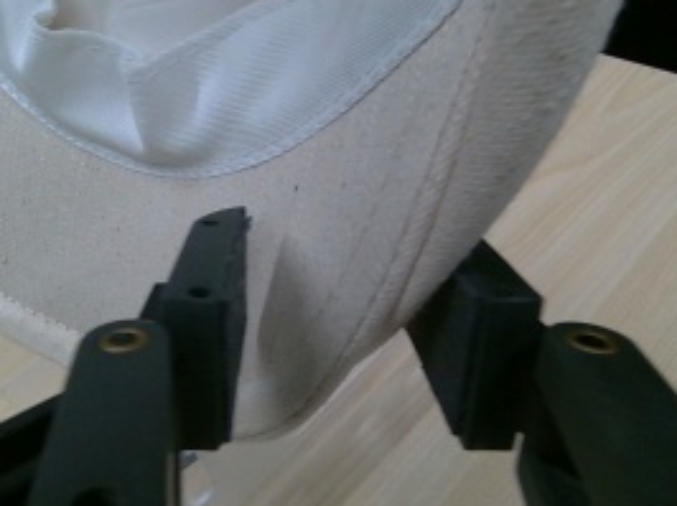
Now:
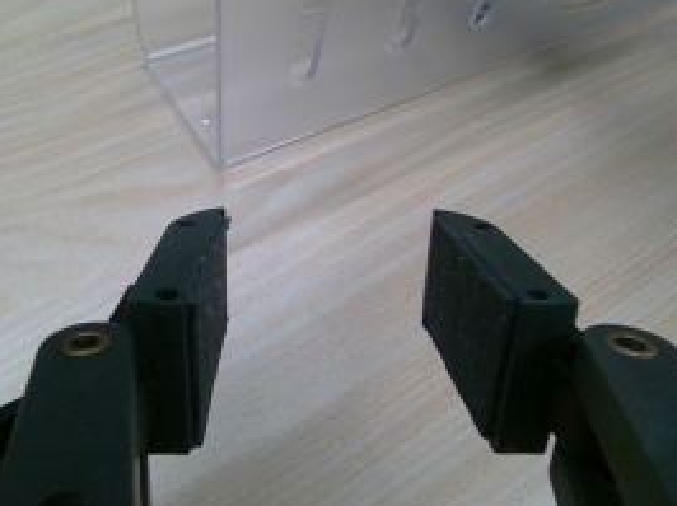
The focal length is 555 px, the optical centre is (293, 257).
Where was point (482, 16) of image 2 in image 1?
out of view
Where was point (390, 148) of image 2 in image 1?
out of view
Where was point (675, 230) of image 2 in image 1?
out of view
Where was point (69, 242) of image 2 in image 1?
out of view
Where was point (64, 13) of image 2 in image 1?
out of view
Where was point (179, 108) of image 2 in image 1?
out of view
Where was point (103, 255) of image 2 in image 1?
out of view
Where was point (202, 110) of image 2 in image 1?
out of view
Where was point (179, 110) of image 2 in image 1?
out of view
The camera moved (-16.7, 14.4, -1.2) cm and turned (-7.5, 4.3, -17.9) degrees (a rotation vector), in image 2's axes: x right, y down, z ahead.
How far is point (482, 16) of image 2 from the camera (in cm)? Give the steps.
Match in image 1: out of view, so can't triangulate
Depth by eye ≈ 19.7 cm
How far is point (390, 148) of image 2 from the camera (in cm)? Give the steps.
Match in image 1: out of view, so can't triangulate
Depth by eye ≈ 20.3 cm
